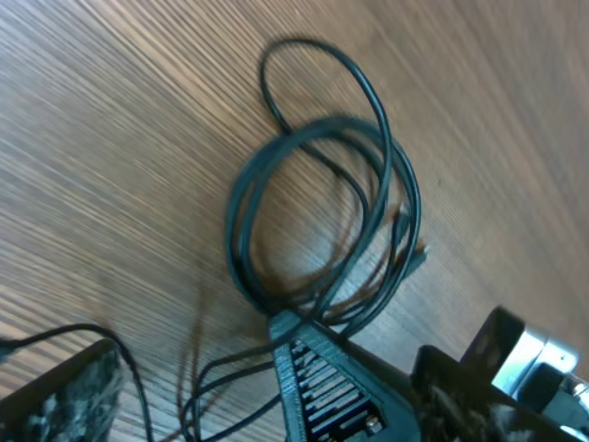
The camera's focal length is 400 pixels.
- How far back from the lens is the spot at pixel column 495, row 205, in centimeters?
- about 31.0 centimeters
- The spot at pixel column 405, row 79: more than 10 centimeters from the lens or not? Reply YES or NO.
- YES
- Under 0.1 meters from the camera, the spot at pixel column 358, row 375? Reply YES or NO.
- NO
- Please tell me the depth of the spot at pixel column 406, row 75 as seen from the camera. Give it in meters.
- about 0.239 meters
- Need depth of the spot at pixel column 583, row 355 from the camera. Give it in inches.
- about 17.7 inches
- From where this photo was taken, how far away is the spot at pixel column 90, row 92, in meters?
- about 0.168 meters
